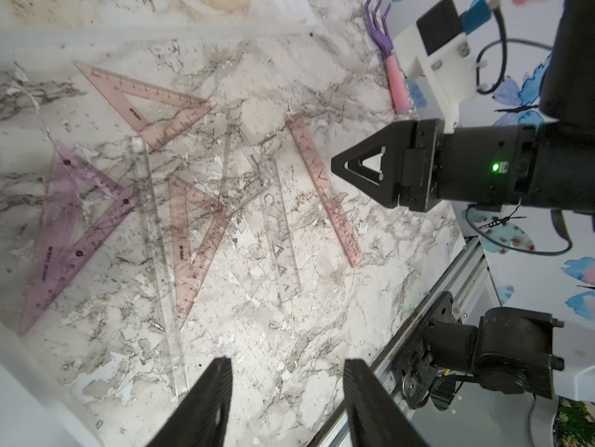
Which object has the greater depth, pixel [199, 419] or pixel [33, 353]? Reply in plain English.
It would be pixel [33, 353].
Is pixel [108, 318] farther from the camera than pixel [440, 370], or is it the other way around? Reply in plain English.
The more distant is pixel [440, 370].
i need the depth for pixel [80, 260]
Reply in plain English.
Pixel [80, 260] sits about 18.3 cm away.
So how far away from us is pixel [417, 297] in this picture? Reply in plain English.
42.1 cm, roughly.
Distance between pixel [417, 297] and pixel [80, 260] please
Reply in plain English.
Roughly 44.3 cm in a straight line.
